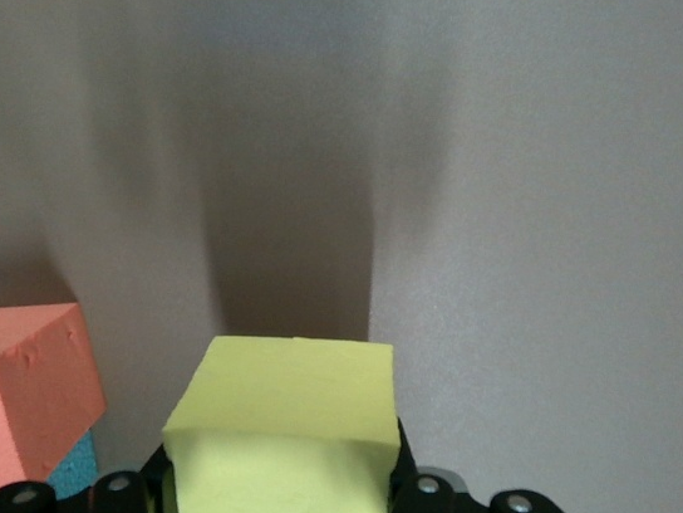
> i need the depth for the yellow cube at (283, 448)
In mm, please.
120
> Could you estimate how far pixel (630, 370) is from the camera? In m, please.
0.219
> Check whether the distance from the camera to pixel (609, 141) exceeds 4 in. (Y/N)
Y.
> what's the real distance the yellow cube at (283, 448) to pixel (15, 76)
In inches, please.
7.6
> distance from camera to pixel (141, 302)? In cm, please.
22.6
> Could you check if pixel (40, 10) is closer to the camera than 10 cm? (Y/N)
N.
